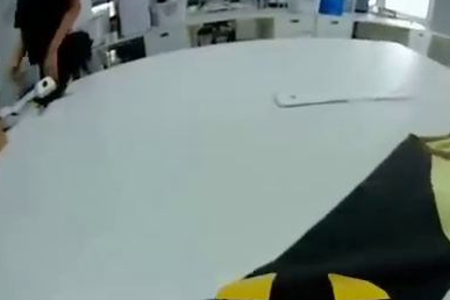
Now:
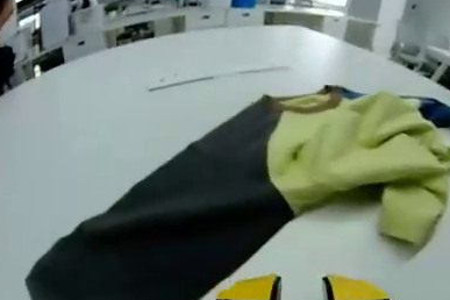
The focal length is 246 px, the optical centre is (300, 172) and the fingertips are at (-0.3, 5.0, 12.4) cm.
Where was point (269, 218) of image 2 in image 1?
[449, 274]
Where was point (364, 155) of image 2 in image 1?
out of view
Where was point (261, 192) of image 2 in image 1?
[444, 249]
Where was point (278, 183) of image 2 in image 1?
out of view
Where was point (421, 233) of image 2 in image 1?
out of view
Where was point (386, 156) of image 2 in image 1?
out of view
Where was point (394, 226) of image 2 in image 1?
out of view
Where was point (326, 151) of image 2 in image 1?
out of view
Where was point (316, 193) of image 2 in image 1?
out of view
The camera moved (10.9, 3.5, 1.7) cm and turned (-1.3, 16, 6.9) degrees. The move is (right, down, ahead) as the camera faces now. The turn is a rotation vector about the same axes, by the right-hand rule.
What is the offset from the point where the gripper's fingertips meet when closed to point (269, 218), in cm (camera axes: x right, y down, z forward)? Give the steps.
In image 1: (449, 274)
Lens distortion: too large to triangulate
Depth by eye ≈ 19.0 cm
Right of the camera = (x − centre x) × depth ÷ focal length = (269 − 300) × 19.0 ÷ 246 = -2.4 cm
Down from the camera = (y − centre y) × depth ÷ focal length = (218 − 172) × 19.0 ÷ 246 = 3.6 cm
From the fingertips = (right, down, depth) − fingertips = (-2.4, 3.6, 19.0) − (-0.3, 5.0, 12.4) = (-2.1, -1.4, 6.6) cm
Is that point where the fingertips would close? no
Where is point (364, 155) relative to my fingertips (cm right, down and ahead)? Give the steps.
In image 1: out of view, so can't triangulate
Depth by eye ≈ 23.4 cm
Right of the camera ≈ 6.3 cm
Down from the camera ≈ -1.6 cm
From the fingertips = (right, down, depth) − fingertips = (6.3, -1.6, 23.4) − (-0.3, 5.0, 12.4) = (6.6, -6.6, 11.0) cm
Is that point where the fingertips would close? no
